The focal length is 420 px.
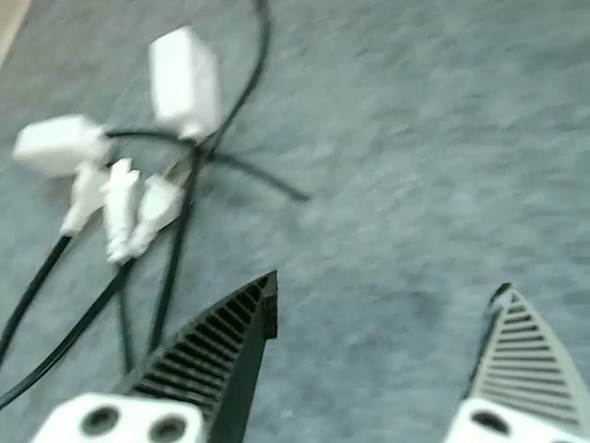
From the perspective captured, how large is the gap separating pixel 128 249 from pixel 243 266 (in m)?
0.059

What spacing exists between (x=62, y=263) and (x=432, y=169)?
19.5 centimetres

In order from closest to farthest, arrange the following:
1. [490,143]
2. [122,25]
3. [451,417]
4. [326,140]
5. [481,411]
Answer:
[481,411]
[451,417]
[490,143]
[326,140]
[122,25]

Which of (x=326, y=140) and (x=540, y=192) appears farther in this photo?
(x=326, y=140)

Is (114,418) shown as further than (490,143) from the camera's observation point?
No

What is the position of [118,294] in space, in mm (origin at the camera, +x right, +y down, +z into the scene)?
(-85, 35, 202)

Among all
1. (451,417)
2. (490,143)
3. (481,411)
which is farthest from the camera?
(490,143)

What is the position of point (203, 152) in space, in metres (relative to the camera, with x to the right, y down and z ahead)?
(-0.046, -0.035, 0.210)

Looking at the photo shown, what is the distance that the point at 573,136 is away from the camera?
14.4 cm

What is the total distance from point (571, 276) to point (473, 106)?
0.235 feet

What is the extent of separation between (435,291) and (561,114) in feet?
0.254

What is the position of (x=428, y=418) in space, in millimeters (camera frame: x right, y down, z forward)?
(43, 63, 133)

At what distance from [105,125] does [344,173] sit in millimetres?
158

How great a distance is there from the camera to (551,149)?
0.146 meters

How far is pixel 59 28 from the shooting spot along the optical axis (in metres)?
0.311

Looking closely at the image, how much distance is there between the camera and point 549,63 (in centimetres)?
15.7

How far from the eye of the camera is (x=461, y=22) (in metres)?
0.178

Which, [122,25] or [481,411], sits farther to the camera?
[122,25]

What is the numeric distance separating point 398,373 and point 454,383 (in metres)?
0.018

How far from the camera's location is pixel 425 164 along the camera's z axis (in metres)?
0.162

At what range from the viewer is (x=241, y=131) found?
20.7cm

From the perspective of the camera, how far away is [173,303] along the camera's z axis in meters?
0.188

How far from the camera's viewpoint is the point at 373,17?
0.648 ft
